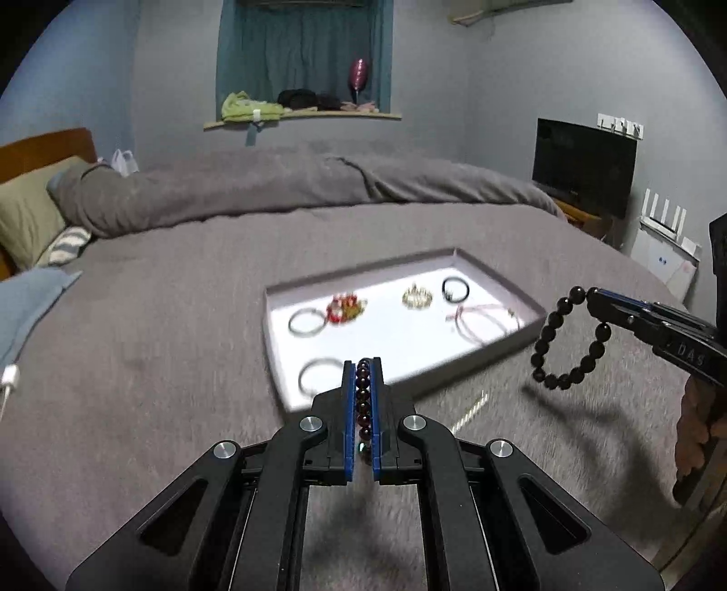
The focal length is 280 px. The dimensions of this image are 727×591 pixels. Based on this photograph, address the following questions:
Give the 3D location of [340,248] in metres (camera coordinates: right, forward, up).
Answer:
(-0.043, 0.499, 0.094)

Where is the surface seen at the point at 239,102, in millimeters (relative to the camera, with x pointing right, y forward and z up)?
(-976, 1629, 1555)

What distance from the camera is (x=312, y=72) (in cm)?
202.0

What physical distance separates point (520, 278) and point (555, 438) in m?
0.30

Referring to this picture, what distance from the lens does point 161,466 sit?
15.7 centimetres

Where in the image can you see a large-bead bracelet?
(568, 339)

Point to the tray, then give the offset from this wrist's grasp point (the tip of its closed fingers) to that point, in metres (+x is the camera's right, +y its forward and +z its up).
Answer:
(485, 353), offset (0.114, 0.113, -0.014)

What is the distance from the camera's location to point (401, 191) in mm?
743

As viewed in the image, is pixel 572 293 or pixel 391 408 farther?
pixel 572 293

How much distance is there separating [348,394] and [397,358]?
188 mm

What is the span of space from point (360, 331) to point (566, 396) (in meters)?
0.23

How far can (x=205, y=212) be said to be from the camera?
651 mm

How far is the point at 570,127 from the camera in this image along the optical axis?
1041 mm

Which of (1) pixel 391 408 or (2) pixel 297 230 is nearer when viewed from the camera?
(1) pixel 391 408

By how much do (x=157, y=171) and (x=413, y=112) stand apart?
2.06 meters

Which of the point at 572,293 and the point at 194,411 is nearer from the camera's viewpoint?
the point at 572,293

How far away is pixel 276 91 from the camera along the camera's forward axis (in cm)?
201.7

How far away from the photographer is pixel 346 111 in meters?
2.02

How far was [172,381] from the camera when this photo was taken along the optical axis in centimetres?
23.6
